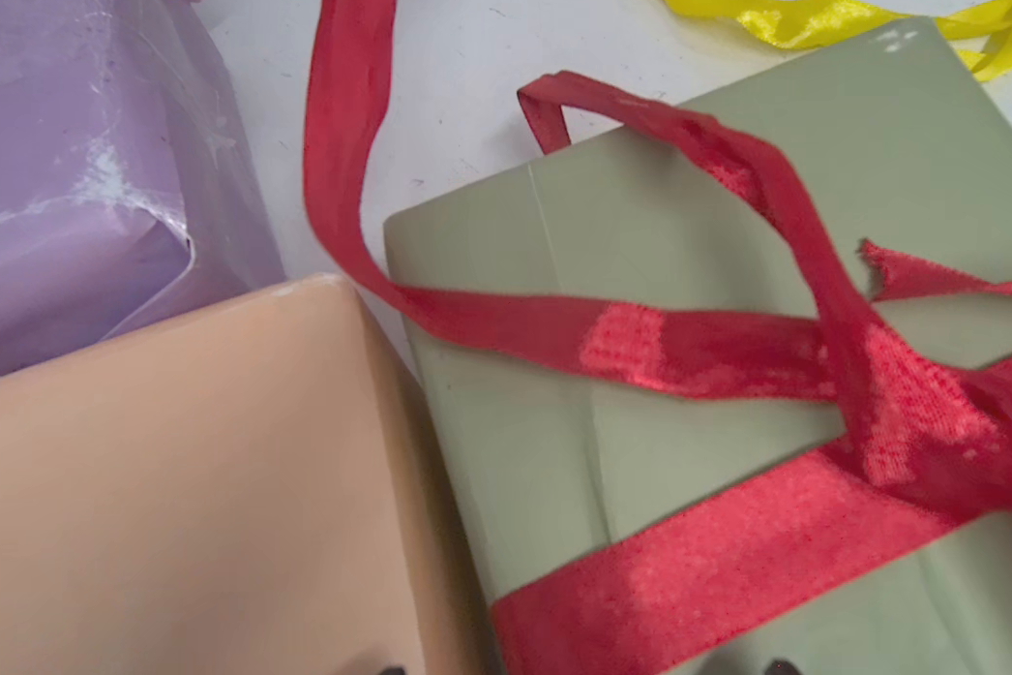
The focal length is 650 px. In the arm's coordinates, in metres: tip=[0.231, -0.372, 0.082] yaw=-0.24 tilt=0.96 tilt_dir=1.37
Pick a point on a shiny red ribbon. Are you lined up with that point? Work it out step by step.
Shiny red ribbon: pixel (682, 574)
Where the gripper would land, going straight down: (538, 669)
Error right in the image ~ 0.022 m
Error up in the image ~ 0.012 m
Image right, in the arm's axes = (cos(yaw), sin(yaw)) = (cos(-0.24), sin(-0.24)) = (0.971, -0.238)
Image up, in the arm's axes = (-sin(yaw), cos(yaw)) = (0.238, 0.971)
Move = error right * image right + error up * image up = 0.022 * (0.971, -0.238) + 0.012 * (0.238, 0.971) = (0.024, 0.006) m
Goal = tip + move = (0.231, -0.372) + (0.024, 0.006) = (0.255, -0.366) m
Length of the move = sqrt(0.024**2 + 0.006**2) = 0.025 m
Lined up (within 0.02 m)? 0.025 >= 0.02, so no
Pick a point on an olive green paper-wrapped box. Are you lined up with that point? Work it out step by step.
Olive green paper-wrapped box: pixel (673, 195)
Where the gripper would land, going straight down: (538, 669)
Error right in the image ~ 0.028 m
Error up in the image ~ 0.079 m
Image right, in the arm's axes = (cos(yaw), sin(yaw)) = (cos(-0.24), sin(-0.24)) = (0.971, -0.238)
Image up, in the arm's axes = (-sin(yaw), cos(yaw)) = (0.238, 0.971)
Move = error right * image right + error up * image up = 0.028 * (0.971, -0.238) + 0.079 * (0.238, 0.971) = (0.046, 0.070) m
Goal = tip + move = (0.231, -0.372) + (0.046, 0.070) = (0.277, -0.302) m
Length of the move = sqrt(0.046**2 + 0.070**2) = 0.084 m
Lined up (within 0.02 m)? 0.084 >= 0.02, so no
